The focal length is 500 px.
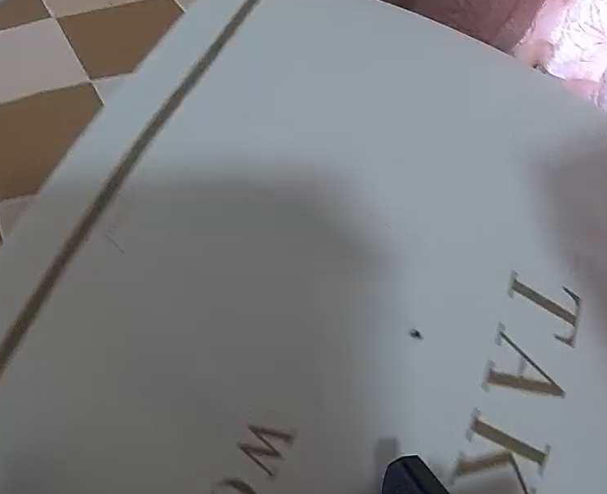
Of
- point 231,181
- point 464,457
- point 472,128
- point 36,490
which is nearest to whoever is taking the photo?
point 36,490

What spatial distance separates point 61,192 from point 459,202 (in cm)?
13.9

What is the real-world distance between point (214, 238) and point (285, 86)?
0.075 meters

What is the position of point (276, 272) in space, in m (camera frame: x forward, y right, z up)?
(0.149, -0.008, -0.008)

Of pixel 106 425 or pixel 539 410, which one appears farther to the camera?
pixel 539 410

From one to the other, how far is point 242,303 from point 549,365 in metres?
0.105

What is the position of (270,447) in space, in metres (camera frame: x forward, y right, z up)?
(0.123, -0.007, -0.052)

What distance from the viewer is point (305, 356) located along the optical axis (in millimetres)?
137

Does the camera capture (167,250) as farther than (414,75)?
No

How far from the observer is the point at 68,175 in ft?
0.515

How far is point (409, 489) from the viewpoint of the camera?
0.346 feet

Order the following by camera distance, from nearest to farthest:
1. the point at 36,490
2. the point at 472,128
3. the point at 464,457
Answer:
1. the point at 36,490
2. the point at 464,457
3. the point at 472,128

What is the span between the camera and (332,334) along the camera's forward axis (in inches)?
5.59

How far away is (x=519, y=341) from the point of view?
0.502 feet

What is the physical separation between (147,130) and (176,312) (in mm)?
72

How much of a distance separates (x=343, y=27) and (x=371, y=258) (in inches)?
4.73

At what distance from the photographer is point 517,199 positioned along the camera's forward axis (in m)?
0.182

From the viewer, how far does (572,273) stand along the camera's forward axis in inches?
6.73

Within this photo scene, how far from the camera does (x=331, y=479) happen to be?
12.1 cm

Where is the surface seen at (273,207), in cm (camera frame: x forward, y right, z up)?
(16.0, -0.9, 1.3)

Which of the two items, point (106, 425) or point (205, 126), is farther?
point (205, 126)

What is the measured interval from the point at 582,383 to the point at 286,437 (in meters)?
0.106

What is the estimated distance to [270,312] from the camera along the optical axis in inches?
5.60
